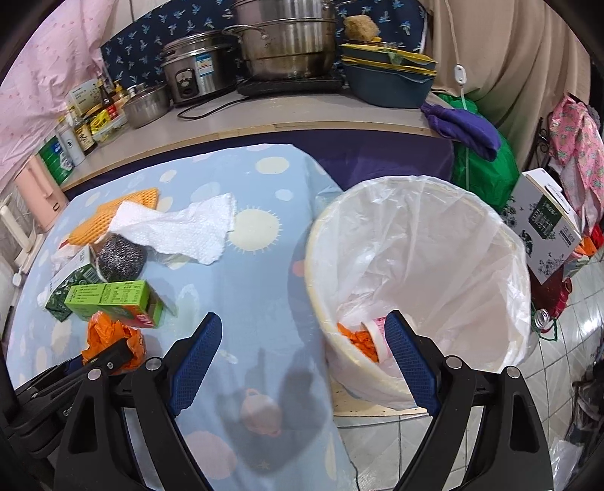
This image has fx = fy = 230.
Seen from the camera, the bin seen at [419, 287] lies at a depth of 14.4 in.
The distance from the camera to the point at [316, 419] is 5.9 in.
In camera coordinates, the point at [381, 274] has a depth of 15.2 in.
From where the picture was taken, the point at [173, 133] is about 17.3 in away.
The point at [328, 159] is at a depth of 20.8 in.
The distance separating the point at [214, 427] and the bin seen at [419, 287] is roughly 14.3 in.
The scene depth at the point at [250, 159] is 14.2 in.
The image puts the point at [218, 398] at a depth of 6.2 in.
